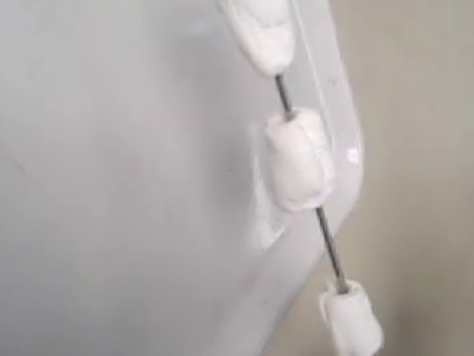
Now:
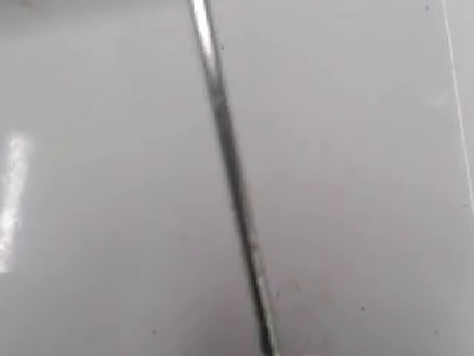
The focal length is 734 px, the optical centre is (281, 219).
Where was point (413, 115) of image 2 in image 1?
out of view
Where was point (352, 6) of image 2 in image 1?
out of view
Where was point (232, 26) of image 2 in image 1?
out of view
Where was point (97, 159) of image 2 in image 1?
out of view
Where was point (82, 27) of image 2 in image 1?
out of view
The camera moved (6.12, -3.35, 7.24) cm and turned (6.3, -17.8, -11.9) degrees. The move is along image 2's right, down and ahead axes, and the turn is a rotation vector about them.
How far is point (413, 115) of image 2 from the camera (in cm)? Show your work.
Same point in image 1: out of view, so can't triangulate
Estimated depth ≈ 21.4 cm
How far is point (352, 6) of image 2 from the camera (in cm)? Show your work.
Same point in image 1: out of view, so can't triangulate
Estimated depth ≈ 19.3 cm
